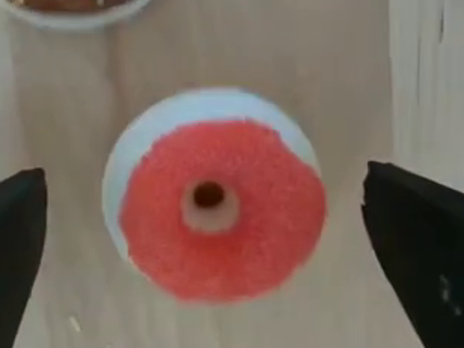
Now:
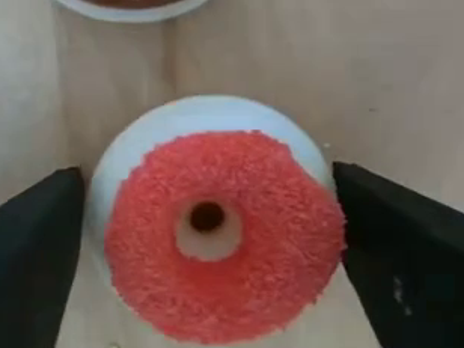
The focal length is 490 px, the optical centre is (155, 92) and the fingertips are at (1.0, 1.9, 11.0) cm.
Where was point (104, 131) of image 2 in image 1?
[57, 126]
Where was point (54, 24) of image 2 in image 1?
[9, 32]
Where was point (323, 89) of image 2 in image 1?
[251, 81]
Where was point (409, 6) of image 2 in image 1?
[325, 7]
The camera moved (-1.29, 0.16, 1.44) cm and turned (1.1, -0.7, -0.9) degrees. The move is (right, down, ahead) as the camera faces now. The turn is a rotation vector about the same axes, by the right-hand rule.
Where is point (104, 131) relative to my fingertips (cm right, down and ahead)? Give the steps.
In image 1: (57, 126)
Lens distortion: small
With the camera's turn undone = (57, 126) rotated by (-1.1, 0.7, 0.9) degrees = (62, 134)
Disparity in x = 62 - 104 = -42 px
Pixels from centre = 62 - 155 = -93 px
Depth = (focal length * move right - pixels from centre * move ahead) / disparity = (490 * (-1.29) - (-93) * 1.44) / (-42) = (-632.1 - (-133.92)) / (-42) = -498.18 / (-42) = 11.9 cm
Right of the camera = (x - centre x) * depth / focal length = (104 - 155) * 11.9 / 490 = -1.2 cm
Down from the camera = (y - centre y) * depth / focal length = (131 - 92) * 11.9 / 490 = 0.9 cm
From the fingertips = (right, down, depth) - fingertips = (-1.2, 0.9, 11.9) - (1.0, 1.9, 11.0) = (-2.2, -1.0, 0.9) cm
Between the fingers? maybe
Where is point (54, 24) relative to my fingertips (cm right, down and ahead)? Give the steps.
In image 1: (9, 32)
Lens distortion: small
With the camera's turn undone = (9, 32) rotated by (-1.1, 0.7, 0.9) degrees = (17, 39)
Disparity in x = 17 - 54 = -37 px
Pixels from centre = 17 - 155 = -138 px
Depth = (focal length * move right - pixels from centre * move ahead) / disparity = (490 * (-1.29) - (-138) * 1.44) / (-37) = (-632.1 - (-198.72)) / (-37) = -433.38 / (-37) = 11.7 cm
Right of the camera = (x - centre x) * depth / focal length = (54 - 155) * 11.7 / 490 = -2.4 cm
Down from the camera = (y - centre y) * depth / focal length = (24 - 92) * 11.7 / 490 = -1.6 cm
From the fingertips = (right, down, depth) - fingertips = (-2.4, -1.6, 11.7) - (1.0, 1.9, 11.0) = (-3.4, -3.5, 0.7) cm
Between the fingers? no
